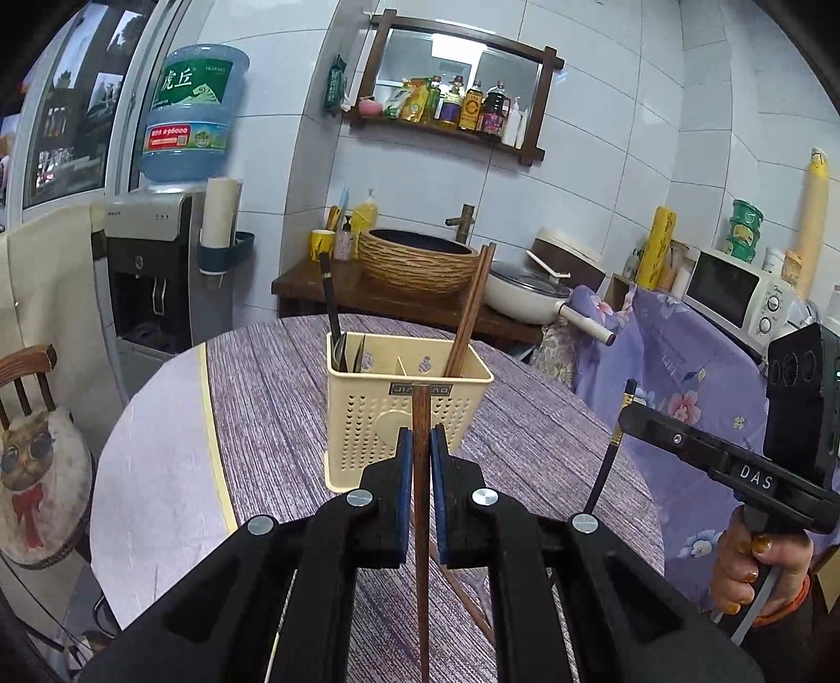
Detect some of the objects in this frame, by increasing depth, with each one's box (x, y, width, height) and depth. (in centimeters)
- beige plastic utensil holder: [324, 333, 170, 160]; 25.8 cm
- black handled utensil: [319, 252, 29, 120]; 27.0 cm
- woven brown basin: [359, 228, 119, 67]; 83.0 cm
- yellow cup: [309, 230, 26, 32]; 103.5 cm
- yellow soap bottle: [350, 189, 28, 71]; 109.7 cm

